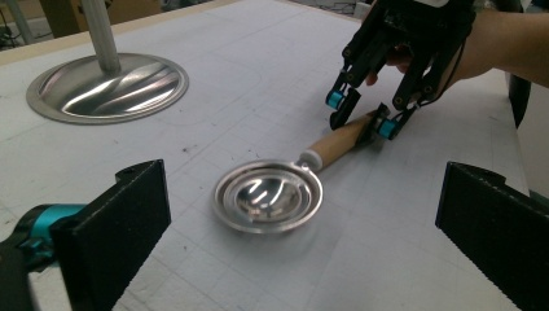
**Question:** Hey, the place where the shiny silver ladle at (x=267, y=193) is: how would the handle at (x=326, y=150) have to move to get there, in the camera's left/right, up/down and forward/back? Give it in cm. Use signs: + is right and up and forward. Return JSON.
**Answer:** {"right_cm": -4.6, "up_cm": -3.1, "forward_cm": -1.9}

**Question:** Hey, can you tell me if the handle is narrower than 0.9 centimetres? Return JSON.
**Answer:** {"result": false}

